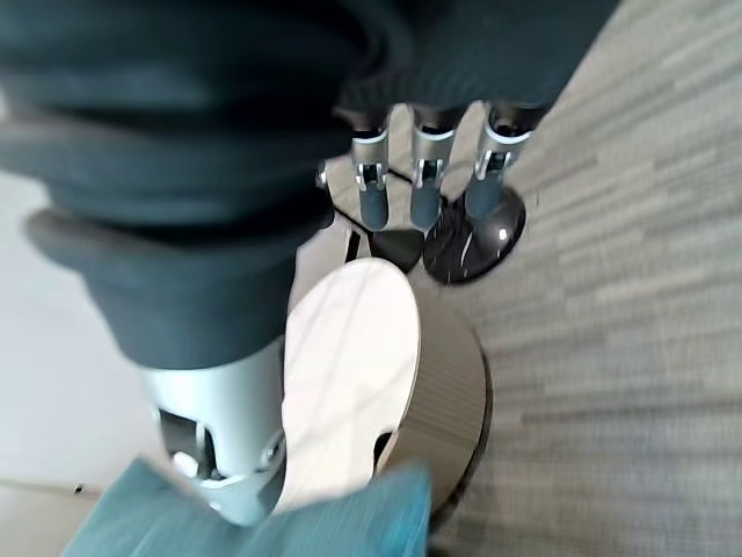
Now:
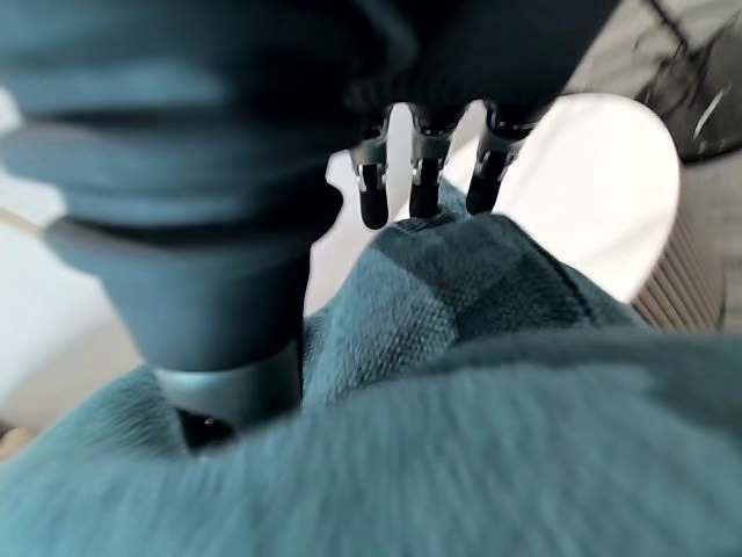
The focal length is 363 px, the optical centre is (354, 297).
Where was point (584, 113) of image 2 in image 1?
[374, 276]
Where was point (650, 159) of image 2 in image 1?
[403, 318]
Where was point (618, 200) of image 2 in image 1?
[390, 347]
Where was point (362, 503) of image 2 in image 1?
out of view
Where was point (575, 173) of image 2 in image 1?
[371, 324]
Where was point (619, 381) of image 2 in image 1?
out of view
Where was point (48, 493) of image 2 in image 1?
out of view
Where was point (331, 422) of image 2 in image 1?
out of view
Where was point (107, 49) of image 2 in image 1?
on the gripper
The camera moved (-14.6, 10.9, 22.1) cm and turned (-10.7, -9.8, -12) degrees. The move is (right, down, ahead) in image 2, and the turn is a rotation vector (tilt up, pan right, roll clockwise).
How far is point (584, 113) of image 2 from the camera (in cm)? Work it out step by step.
Match in image 1: (374, 276)
Lens distortion: small
Without the rotation = (374, 276) rotated by (10.7, 9.8, 12) degrees = (450, 217)
Disparity in x = 450 - 584 = -134 px
Pixels from centre = 450 - 354 = 96 px
Depth = (focal length * move right - pixels from centre * move ahead) / disparity = (363 * (-14.6) - 96 * 22.1) / (-134) = (-5299.8 - 2121.6) / (-134) = -7421.4 / (-134) = 55.4 cm
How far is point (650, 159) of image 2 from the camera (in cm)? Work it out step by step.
Match in image 1: (403, 318)
Lens distortion: small
Without the rotation = (403, 318) rotated by (10.7, 9.8, 12) degrees = (470, 267)
Disparity in x = 470 - 650 = -180 px
Pixels from centre = 470 - 354 = 116 px
Depth = (focal length * move right - pixels from centre * move ahead) / disparity = (363 * (-14.6) - 116 * 22.1) / (-180) = (-5299.8 - 2563.6) / (-180) = -7863.4 / (-180) = 43.7 cm
